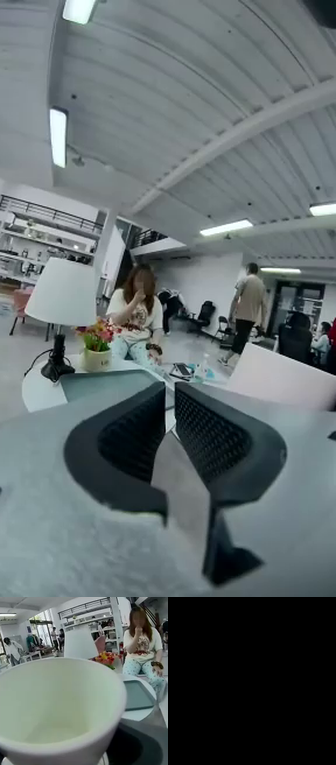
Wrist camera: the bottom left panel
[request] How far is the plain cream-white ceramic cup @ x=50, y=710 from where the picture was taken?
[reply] 0.1 metres
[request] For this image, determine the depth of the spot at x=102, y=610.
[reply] 3.2 metres
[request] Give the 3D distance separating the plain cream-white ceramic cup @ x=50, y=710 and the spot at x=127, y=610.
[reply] 5.9 metres
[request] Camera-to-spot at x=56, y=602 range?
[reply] 3.2 metres
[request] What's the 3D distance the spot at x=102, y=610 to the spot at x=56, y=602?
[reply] 2.0 metres
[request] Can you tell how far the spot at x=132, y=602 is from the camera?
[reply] 4.0 metres
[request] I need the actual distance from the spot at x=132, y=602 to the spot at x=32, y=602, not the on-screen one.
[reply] 4.8 metres
